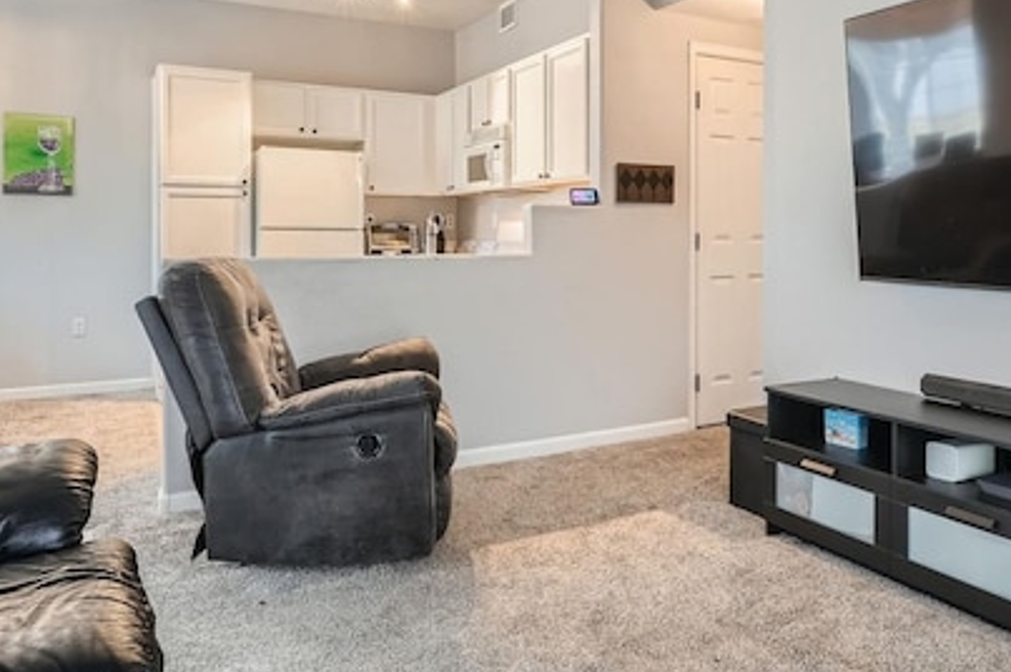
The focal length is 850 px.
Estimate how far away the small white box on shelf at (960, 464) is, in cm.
266.6
